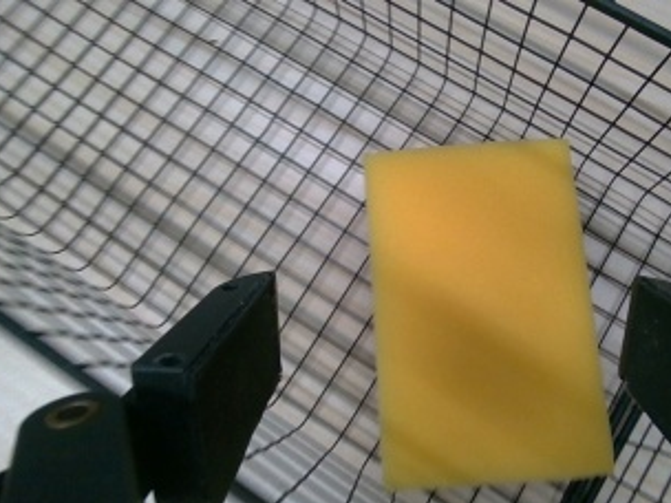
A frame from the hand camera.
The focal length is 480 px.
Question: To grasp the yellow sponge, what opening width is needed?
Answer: The yellow sponge: about 6.7 cm.

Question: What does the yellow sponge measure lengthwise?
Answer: Around 10.7 cm, longest side.

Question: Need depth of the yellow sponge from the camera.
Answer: The depth is 15.0 cm.

